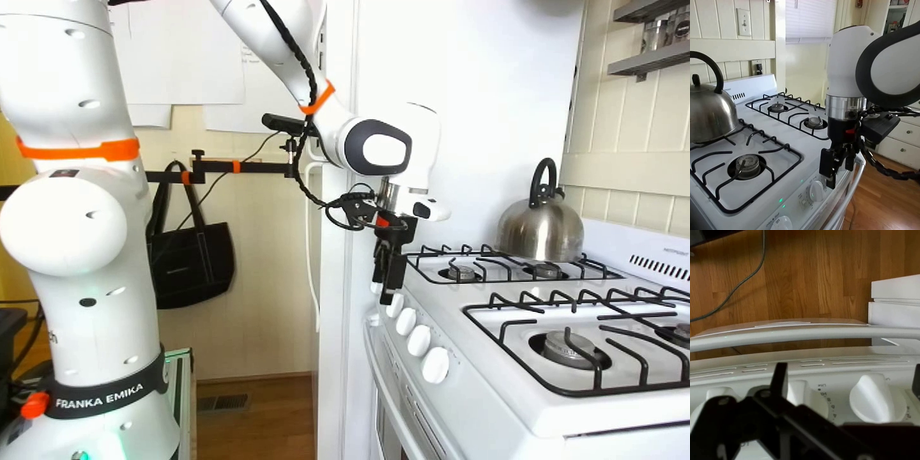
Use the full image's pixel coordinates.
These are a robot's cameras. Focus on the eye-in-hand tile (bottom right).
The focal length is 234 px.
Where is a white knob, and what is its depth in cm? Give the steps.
Location: (877, 397)
Opposite edges: (849, 398), (905, 398)
Size in the image = 905 - 849 = 56 px
Actual size ≈ 5.1 cm
Depth = focal length · actual size / size in the image = 234 · 5.1 / 56 = 21.3 cm
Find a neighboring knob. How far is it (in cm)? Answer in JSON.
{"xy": [808, 399], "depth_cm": 20.5}
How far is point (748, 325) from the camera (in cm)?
93.4
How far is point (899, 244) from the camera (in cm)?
105.9
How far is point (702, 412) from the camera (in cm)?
10.0
